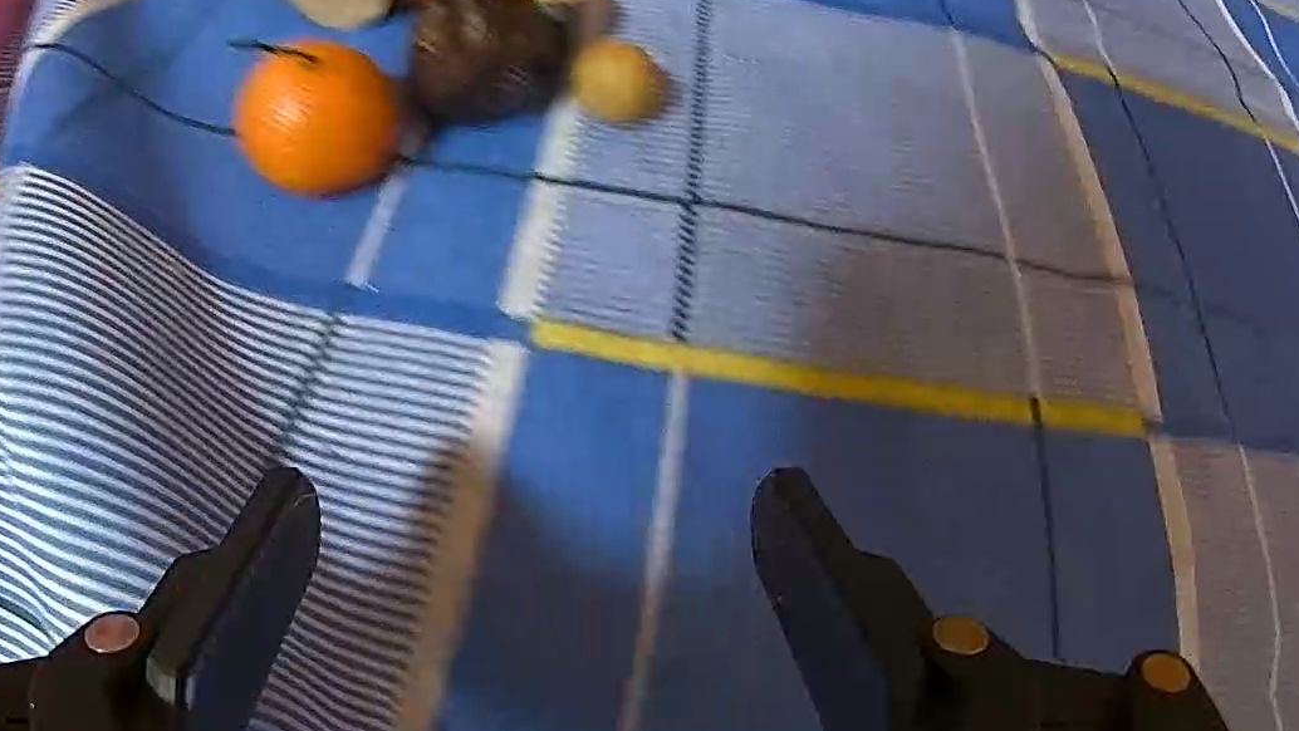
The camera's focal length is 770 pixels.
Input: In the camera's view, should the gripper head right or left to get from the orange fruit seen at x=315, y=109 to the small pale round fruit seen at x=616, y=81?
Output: right
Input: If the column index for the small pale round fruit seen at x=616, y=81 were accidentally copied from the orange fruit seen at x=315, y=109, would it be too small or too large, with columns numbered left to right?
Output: too small
